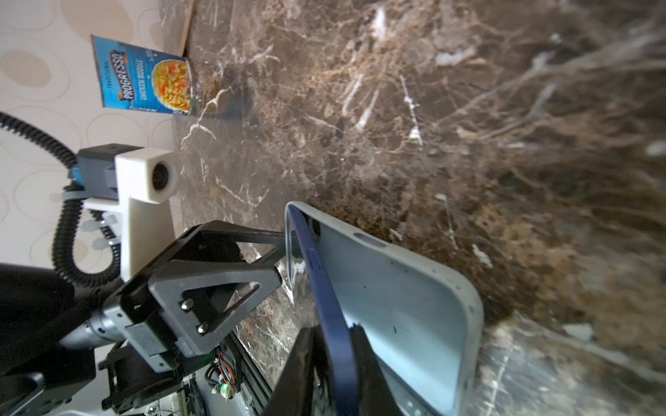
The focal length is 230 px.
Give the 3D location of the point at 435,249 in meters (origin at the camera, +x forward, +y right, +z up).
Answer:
(0.115, 0.050, -0.020)

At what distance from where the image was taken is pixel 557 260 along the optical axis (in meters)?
0.08

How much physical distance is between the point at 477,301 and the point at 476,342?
0.057 ft

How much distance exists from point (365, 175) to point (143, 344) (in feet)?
0.59

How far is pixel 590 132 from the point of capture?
0.07 metres

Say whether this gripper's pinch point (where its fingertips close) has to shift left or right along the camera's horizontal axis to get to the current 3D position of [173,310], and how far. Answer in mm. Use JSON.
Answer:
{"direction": "left", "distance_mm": 105}

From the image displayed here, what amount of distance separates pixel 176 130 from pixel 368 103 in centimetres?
53.7

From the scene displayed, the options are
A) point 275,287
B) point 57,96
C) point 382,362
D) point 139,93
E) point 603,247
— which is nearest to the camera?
point 603,247

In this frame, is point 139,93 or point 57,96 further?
point 57,96

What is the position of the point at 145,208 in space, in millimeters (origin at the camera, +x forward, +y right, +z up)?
(167, -135, -2)

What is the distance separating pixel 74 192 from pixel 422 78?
0.746ft

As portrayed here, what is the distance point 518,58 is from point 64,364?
350 millimetres

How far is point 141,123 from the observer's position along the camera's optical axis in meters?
0.55

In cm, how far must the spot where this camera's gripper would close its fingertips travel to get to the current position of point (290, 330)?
16.4

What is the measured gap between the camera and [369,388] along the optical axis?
0.204 ft

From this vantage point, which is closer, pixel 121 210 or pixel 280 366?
pixel 121 210

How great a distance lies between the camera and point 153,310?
0.16 metres

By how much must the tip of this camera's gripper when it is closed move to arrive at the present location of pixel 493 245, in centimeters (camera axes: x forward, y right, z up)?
(0.2, 6.7, 3.5)

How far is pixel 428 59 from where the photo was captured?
107mm

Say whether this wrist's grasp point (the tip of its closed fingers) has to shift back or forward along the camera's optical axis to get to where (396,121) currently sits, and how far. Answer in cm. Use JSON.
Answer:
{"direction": "forward", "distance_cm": 2.7}

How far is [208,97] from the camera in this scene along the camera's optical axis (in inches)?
12.98

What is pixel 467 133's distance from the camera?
0.323 ft

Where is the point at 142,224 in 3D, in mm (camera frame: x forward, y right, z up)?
(166, -136, -12)

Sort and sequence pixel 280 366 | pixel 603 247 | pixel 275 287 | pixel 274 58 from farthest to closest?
pixel 280 366 > pixel 274 58 > pixel 275 287 > pixel 603 247

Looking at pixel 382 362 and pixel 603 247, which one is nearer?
pixel 603 247

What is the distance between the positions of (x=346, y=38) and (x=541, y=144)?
0.11 meters

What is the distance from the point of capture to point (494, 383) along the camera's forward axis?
0.10 m
